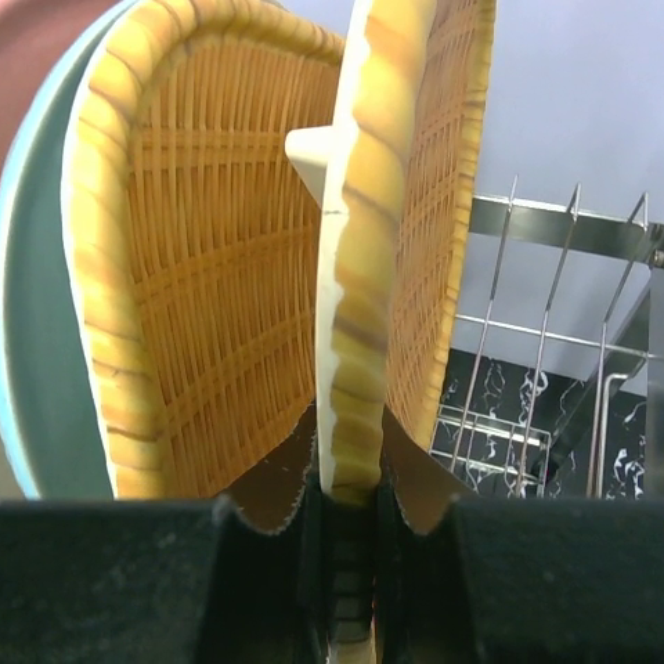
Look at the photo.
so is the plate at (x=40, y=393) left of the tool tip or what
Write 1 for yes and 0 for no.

1

